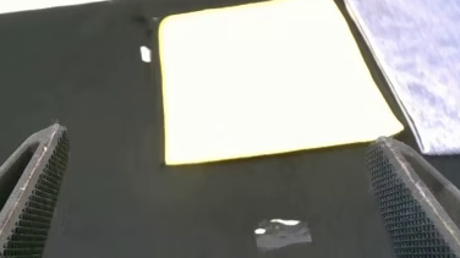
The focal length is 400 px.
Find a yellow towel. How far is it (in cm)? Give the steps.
Position in the image: (268, 78)
Endpoints: (162, 90), (364, 62)
Size in pixels = √((364 − 162)² + (90 − 62)²) = 204 px
Actual size ≈ 28.8 cm
Depth = focal length × actual size / size in pixels = 400 × 28.8 / 204 = 56.5 cm
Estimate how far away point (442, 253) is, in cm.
8.3
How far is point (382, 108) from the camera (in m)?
0.510
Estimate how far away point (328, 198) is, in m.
0.452
